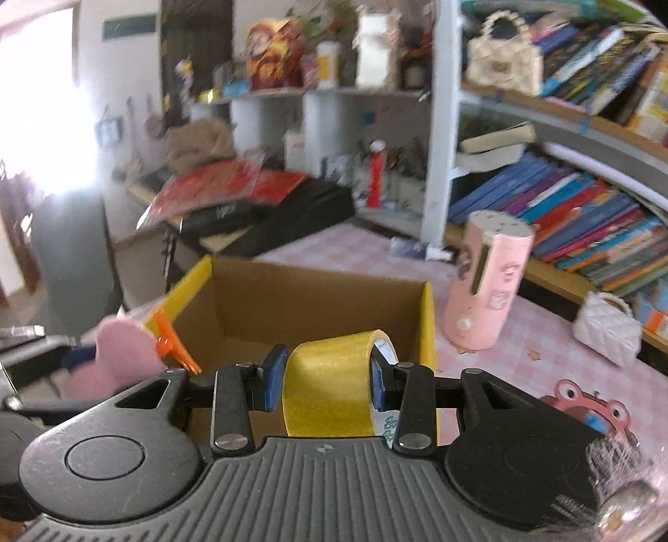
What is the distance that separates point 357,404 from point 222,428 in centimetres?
6.4

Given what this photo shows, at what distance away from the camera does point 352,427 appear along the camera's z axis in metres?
0.112

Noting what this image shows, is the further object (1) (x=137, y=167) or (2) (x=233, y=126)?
(1) (x=137, y=167)

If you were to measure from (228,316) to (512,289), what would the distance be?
339mm

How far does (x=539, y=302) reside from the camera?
1.493ft

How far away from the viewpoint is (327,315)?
13.13 inches

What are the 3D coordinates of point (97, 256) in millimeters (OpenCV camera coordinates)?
(-789, -73, 889)

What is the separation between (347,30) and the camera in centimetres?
59.9

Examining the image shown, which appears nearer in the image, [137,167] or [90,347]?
[90,347]

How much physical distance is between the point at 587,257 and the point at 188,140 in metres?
1.216

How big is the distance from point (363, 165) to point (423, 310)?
64.8 cm

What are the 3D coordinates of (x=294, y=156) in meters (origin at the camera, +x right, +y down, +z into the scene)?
(-0.081, -0.354, 0.874)

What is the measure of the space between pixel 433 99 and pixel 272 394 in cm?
52.0

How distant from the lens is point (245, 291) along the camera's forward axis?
0.352m

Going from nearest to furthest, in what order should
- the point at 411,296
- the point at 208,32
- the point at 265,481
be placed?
the point at 265,481, the point at 411,296, the point at 208,32

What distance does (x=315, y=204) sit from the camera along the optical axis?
2.177 ft

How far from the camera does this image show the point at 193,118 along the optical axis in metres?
1.193

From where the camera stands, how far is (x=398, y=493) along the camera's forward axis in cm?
4.2

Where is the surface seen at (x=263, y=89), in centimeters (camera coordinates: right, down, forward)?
(-17.4, -55.5, 79.0)

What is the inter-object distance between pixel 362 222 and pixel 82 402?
678 millimetres

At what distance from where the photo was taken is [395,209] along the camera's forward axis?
2.435 ft

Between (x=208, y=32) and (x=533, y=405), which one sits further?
(x=208, y=32)

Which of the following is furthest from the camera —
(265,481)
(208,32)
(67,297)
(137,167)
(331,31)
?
(137,167)
